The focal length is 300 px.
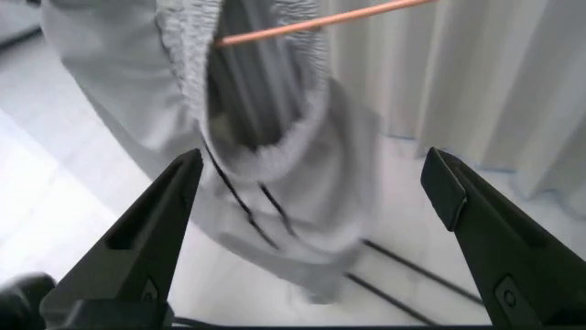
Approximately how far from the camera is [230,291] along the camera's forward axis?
3.495ft

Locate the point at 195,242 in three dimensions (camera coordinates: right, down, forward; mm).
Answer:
(-389, 321, 1222)

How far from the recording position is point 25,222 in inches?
54.66

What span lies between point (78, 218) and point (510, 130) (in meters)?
1.855

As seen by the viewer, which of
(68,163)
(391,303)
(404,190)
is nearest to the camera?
(391,303)

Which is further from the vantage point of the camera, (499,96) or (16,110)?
(16,110)

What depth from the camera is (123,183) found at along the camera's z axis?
148.8 centimetres

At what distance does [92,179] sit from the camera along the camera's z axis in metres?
1.535

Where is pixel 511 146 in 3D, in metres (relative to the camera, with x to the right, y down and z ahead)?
(0.844, -0.070, 1.104)

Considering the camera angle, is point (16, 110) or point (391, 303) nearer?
point (391, 303)

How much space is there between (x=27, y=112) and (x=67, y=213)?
47.81 inches

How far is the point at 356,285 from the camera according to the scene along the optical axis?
100.9 cm

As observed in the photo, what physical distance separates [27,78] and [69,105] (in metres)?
0.791

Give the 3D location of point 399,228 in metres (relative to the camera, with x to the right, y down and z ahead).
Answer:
(0.421, 0.244, 1.123)

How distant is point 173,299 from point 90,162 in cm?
100.5

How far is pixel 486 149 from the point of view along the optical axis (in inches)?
45.37

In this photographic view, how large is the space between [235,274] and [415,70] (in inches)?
41.66

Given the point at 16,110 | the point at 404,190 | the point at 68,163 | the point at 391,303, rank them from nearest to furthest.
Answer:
the point at 391,303
the point at 404,190
the point at 68,163
the point at 16,110

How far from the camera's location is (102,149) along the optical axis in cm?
169.2

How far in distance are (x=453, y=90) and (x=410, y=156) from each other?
354 millimetres

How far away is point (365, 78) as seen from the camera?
1.376 meters

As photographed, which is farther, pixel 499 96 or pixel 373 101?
pixel 373 101

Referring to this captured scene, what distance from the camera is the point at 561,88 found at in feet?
2.885
